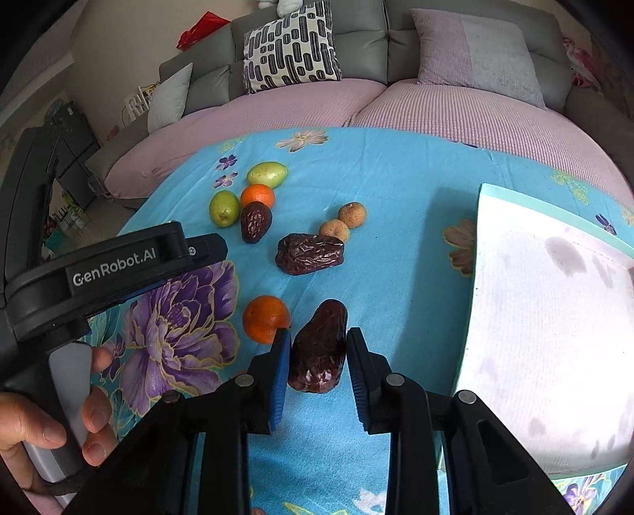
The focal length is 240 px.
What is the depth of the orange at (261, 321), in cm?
17.6
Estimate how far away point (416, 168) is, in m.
0.257
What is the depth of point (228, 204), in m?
0.262
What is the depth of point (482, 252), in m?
0.172
